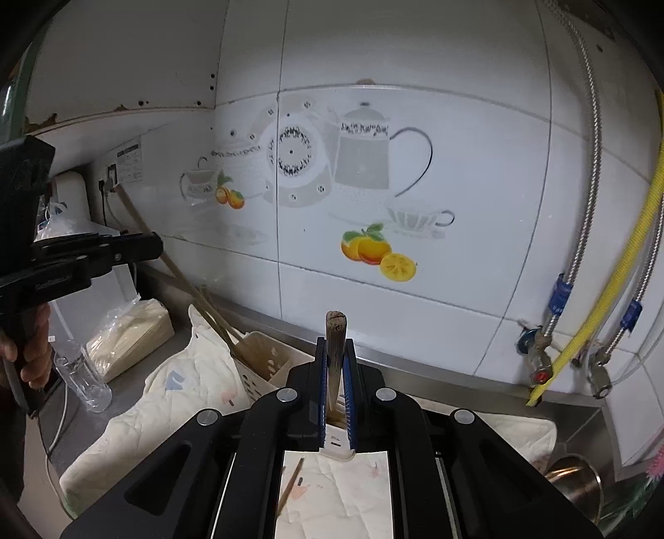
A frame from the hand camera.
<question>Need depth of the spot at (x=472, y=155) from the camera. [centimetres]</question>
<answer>21.6 cm</answer>
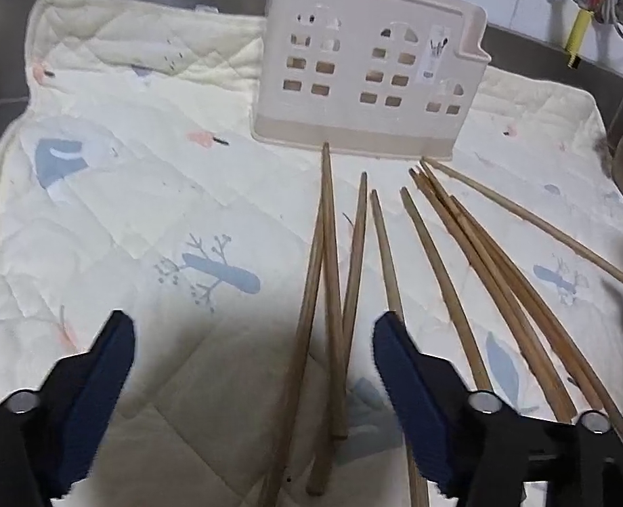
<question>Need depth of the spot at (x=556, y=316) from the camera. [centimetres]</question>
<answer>26.6 cm</answer>
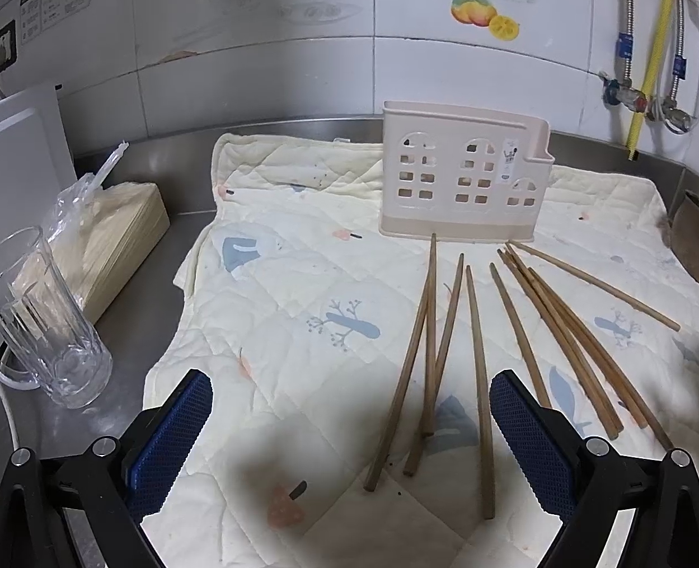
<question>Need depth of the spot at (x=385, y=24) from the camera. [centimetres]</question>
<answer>34.0 cm</answer>
